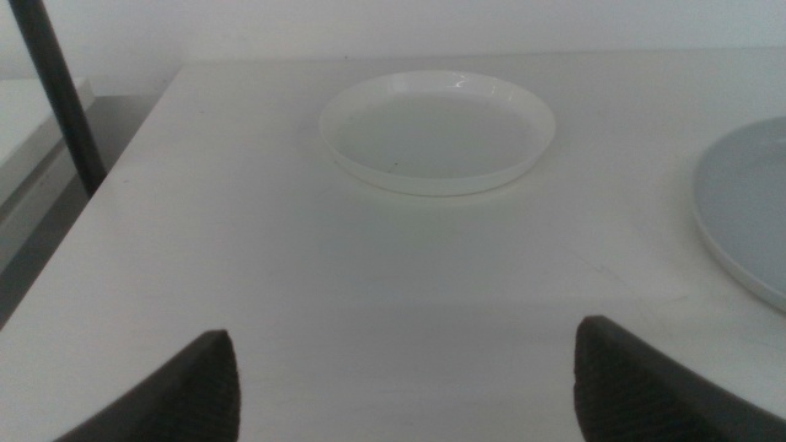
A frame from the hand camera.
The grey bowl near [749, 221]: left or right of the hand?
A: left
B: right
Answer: B
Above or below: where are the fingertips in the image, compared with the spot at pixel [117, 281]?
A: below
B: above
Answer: A
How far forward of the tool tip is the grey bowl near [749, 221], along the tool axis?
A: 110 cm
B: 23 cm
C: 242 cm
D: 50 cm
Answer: B
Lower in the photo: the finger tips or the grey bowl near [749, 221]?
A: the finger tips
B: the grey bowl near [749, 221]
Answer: A
